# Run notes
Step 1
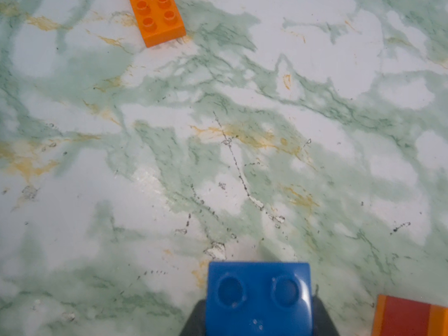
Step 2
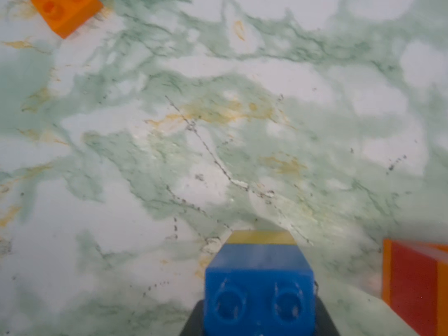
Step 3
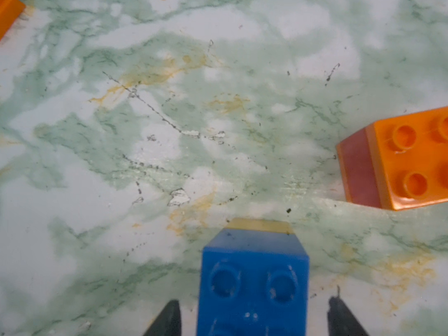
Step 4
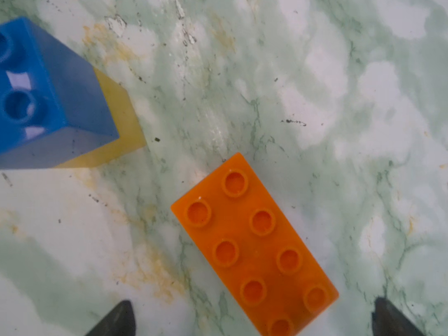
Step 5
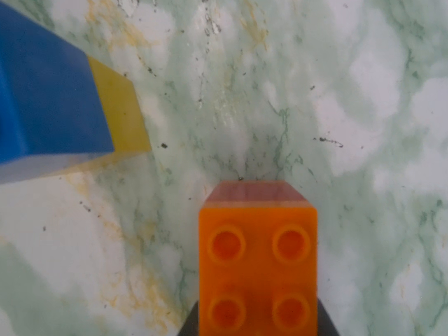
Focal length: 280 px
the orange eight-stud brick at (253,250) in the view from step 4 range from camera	10.3 cm
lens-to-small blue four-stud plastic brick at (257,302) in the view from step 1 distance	8.4 cm
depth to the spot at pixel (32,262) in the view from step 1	16.9 cm
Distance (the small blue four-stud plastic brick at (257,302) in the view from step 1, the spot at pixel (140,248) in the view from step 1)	10.3 cm
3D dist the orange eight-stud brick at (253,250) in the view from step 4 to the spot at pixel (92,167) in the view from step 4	10.0 cm
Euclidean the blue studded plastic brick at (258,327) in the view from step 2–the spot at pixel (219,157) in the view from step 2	9.8 cm
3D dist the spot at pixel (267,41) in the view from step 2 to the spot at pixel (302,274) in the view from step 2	13.3 cm
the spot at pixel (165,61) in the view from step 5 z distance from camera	12.8 cm
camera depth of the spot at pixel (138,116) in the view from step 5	12.6 cm
